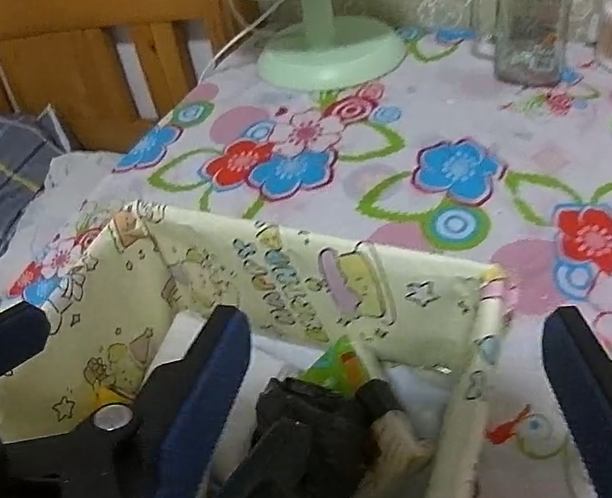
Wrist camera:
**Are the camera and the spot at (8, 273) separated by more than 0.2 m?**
Yes

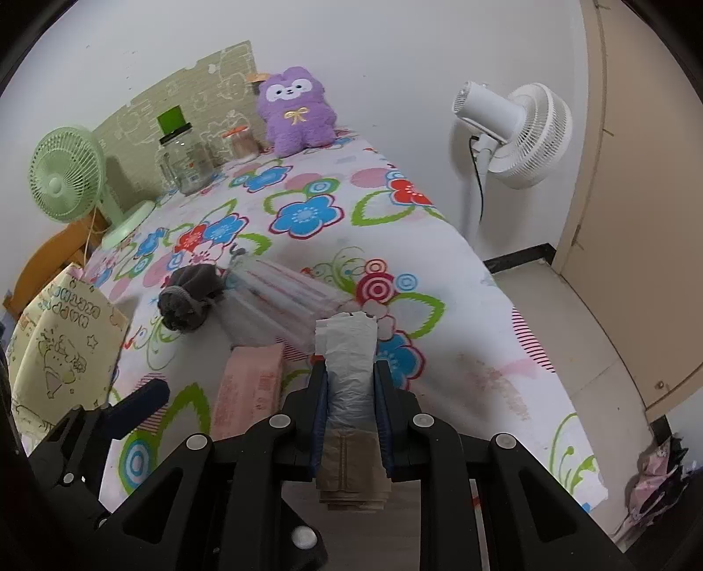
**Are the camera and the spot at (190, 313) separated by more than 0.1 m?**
Yes

